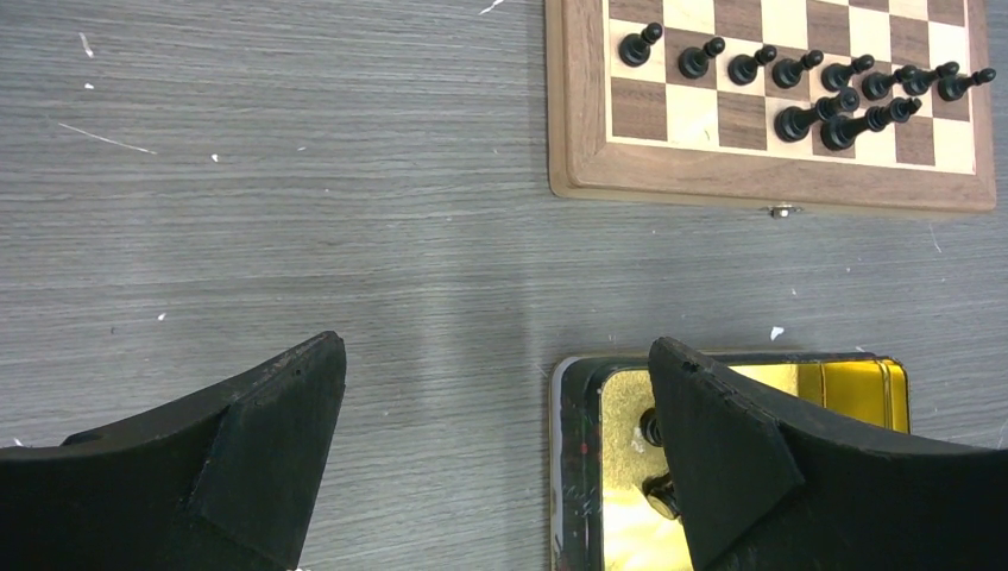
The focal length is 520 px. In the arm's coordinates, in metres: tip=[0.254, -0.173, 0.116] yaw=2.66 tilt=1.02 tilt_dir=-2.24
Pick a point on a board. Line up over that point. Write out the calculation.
Board: pixel (662, 137)
Where the gripper would land: (438, 350)
Error right in the image ≈ 0.106 m
Error up in the image ≈ 0.105 m
Image right, in the arm's axes = (cos(yaw), sin(yaw)) = (cos(2.66), sin(2.66)) = (-0.886, 0.463)
Image up, in the arm's axes = (-sin(yaw), cos(yaw)) = (-0.463, -0.886)
Move = error right × image right + error up × image up = 0.106 × (-0.886, 0.463) + 0.105 × (-0.463, -0.886) = (-0.143, -0.044) m
New position = tip + move = (0.254, -0.173) + (-0.143, -0.044) = (0.111, -0.217) m
Length of the move = √((-0.143)² + (-0.044)²) = 0.150 m
Lined up before moving (within 0.02 m)? 0.150 ≥ 0.02, so no
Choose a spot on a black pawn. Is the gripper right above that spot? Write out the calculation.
Black pawn: pixel (743, 66)
Where the gripper would land: (438, 350)
Error right in the image ≈ 0.151 m
Error up in the image ≈ 0.147 m
Image right, in the arm's axes = (cos(yaw), sin(yaw)) = (cos(2.66), sin(2.66)) = (-0.886, 0.463)
Image up, in the arm's axes = (-sin(yaw), cos(yaw)) = (-0.463, -0.886)
Move = error right × image right + error up × image up = 0.151 × (-0.886, 0.463) + 0.147 × (-0.463, -0.886) = (-0.202, -0.060) m
New position = tip + move = (0.254, -0.173) + (-0.202, -0.060) = (0.052, -0.233) m
Length of the move = √((-0.202)² + (-0.060)²) = 0.211 m
Lined up (within 0.02 m)? 0.211 ≥ 0.02, so no
